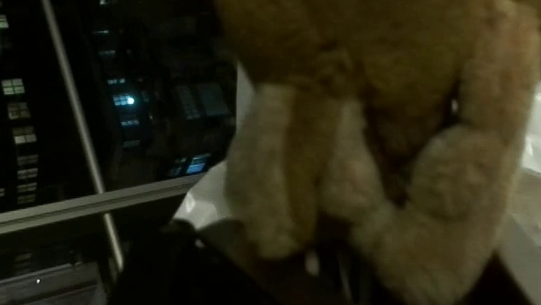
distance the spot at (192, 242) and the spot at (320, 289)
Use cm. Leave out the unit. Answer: 3.6
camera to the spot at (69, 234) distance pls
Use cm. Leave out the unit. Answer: 149.1
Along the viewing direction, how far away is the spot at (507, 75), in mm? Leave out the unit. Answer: 85
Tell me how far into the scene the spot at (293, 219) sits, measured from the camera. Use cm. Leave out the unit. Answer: 9.7
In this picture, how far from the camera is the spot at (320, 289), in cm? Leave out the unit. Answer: 9.7
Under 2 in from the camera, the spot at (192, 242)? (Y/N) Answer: N
